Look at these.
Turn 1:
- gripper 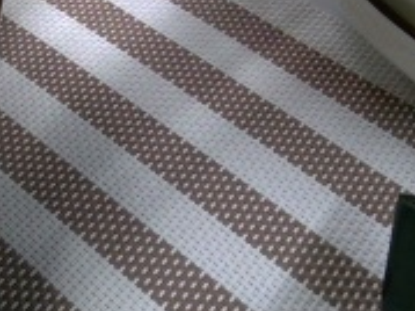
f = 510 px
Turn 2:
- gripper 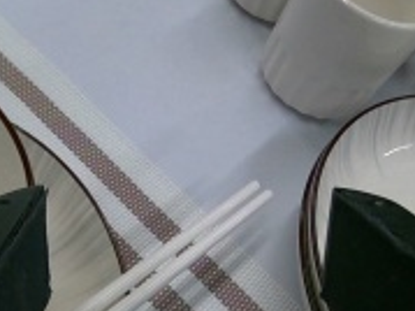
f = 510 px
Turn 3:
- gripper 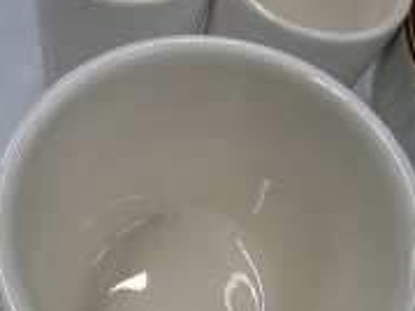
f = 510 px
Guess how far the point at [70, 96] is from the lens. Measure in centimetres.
8.0

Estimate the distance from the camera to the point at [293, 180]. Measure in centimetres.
9.9

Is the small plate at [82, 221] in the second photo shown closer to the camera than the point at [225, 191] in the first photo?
no

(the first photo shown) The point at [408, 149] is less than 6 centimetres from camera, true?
no

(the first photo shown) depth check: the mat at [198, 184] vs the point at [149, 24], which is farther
point at [149, 24]

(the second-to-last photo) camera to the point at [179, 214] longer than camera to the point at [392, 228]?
yes

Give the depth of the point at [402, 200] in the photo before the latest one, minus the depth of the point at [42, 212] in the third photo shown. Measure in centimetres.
16.7

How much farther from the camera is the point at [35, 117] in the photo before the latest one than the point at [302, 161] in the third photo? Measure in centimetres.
12.9

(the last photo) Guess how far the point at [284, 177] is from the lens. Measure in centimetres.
10.0

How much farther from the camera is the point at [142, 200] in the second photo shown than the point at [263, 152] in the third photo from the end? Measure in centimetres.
9.9

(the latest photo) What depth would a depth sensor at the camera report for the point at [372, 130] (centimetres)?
8.6

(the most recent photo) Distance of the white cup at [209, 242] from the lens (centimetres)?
11.6

